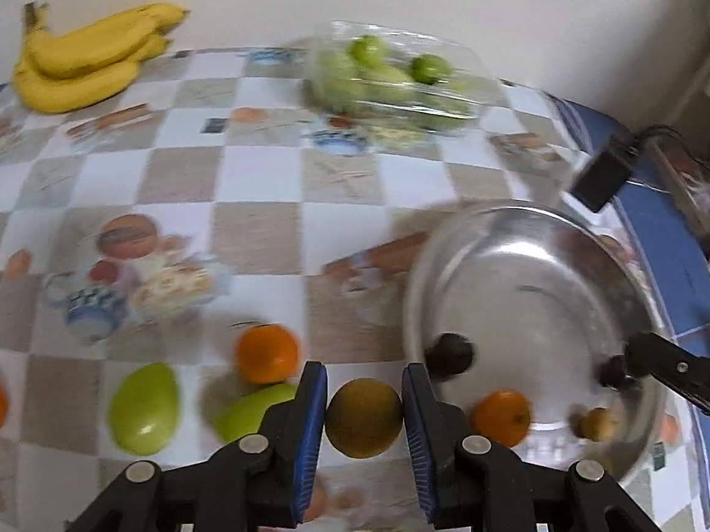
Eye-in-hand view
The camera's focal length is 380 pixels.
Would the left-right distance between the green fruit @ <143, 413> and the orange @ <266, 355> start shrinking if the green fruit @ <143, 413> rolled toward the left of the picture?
no
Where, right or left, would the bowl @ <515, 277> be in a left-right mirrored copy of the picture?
left
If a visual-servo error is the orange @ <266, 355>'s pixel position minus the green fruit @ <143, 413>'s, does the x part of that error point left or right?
right
